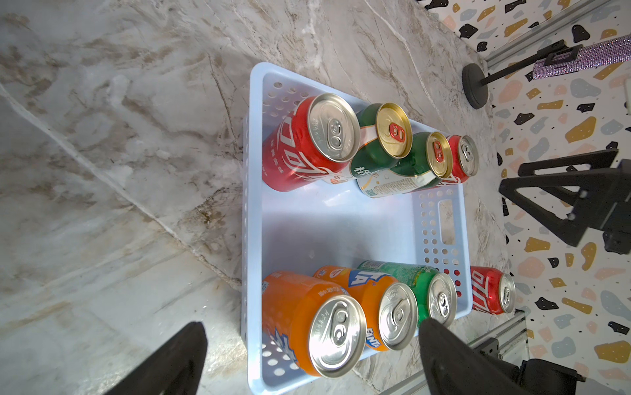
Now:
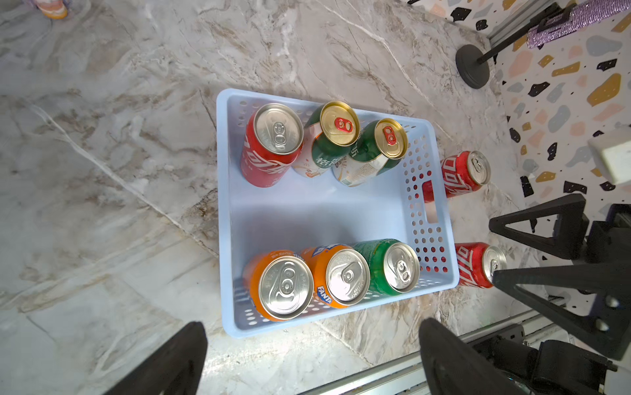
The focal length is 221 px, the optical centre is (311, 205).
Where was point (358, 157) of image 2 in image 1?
[397, 169]
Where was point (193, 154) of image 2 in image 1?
[197, 140]
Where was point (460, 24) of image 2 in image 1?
[466, 41]
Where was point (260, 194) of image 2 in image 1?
[279, 199]
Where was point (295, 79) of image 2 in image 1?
[320, 65]
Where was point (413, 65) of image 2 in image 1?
[428, 74]
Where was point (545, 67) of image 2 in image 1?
[532, 99]
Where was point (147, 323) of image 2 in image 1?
[123, 369]
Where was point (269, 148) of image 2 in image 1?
[324, 152]
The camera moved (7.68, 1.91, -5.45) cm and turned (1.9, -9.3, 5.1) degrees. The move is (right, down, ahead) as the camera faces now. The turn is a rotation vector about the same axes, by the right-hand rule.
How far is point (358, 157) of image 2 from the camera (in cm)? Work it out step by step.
In image 1: (397, 169)
Lens distortion: small
Without the rotation = (397, 169) rotated by (-1.9, 9.3, -5.1) degrees = (437, 164)
Shift in x = 437 - 358 = 79 px
Pixels from centre = 437 - 311 = 126 px
Depth = (focal length * move right - pixels from centre * move ahead) / shift = (221 * 7.68 - 126 * (-5.45)) / 79 = (1697.28 - (-686.7)) / 79 = 2383.98 / 79 = 30.2 cm
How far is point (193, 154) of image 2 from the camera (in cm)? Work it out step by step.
In image 1: (197, 140)
Lens distortion: small
Without the rotation = (197, 140) rotated by (-1.9, 9.3, -5.1) degrees = (235, 160)
Shift in x = 235 - 193 = 42 px
Pixels from centre = 235 - 311 = -76 px
Depth = (focal length * move right - pixels from centre * move ahead) / shift = (221 * 7.68 - (-76) * (-5.45)) / 42 = (1697.28 - 414.2) / 42 = 1283.08 / 42 = 30.5 cm
